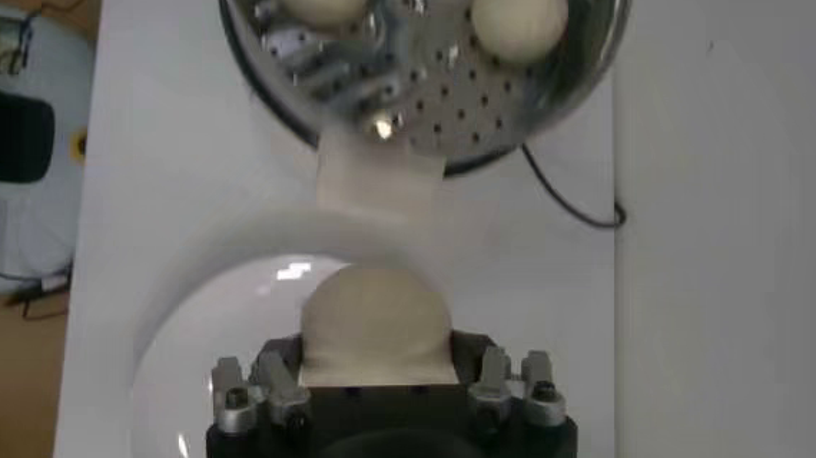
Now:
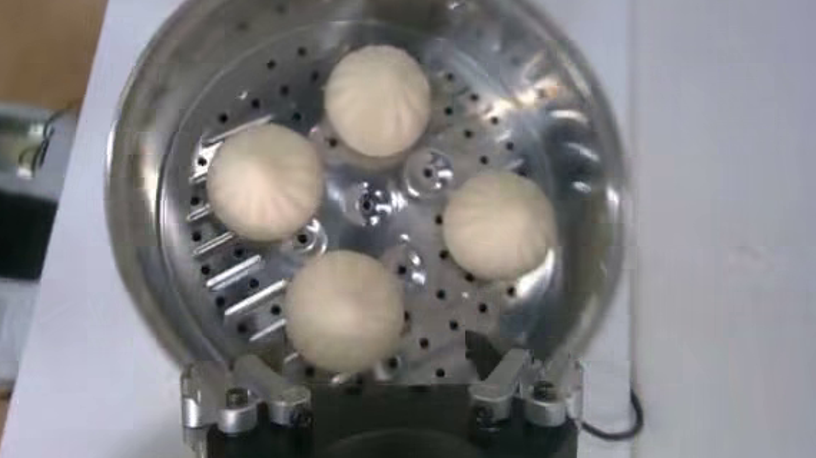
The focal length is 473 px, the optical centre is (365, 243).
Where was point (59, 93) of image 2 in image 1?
[24, 1]
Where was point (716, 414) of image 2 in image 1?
[683, 215]
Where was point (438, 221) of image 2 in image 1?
[468, 13]
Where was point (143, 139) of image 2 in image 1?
out of view
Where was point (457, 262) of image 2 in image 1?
[484, 46]
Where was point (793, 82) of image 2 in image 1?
out of view
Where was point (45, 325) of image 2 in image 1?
[100, 155]
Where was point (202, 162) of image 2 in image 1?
out of view
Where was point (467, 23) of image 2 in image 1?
out of view
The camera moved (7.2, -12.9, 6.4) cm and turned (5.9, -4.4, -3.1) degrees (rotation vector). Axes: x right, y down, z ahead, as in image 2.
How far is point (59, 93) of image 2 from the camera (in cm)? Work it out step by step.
Match in image 1: (24, 1)
Lens distortion: small
Corrected for the turn = (24, 1) rotated by (-5.9, 4.4, 3.1) degrees = (101, 54)
Parallax in x = 101 - 59 = 42 px
Pixels from centre = 101 - 365 = -264 px
Depth = (focal length × move right - pixels from centre × move ahead) / parallax = (473 × 7.2 - (-264) × 6.4) / 42 = (3405.6 - (-1689.6)) / 42 = 5095.2 / 42 = 121.3 cm
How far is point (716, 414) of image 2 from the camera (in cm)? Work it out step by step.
Match in image 1: (683, 215)
Lens distortion: small
Corrected for the turn = (683, 215) rotated by (-5.9, 4.4, 3.1) degrees = (739, 283)
Parallax in y = 283 - 414 = -131 px
Pixels from centre = 283 - 243 = 40 px
Depth = (focal length × move down - pixels from centre × move ahead) / parallax = (473 × (-12.9) - 40 × 6.4) / (-131) = (-6101.7 - 256) / (-131) = -6357.7 / (-131) = 48.5 cm
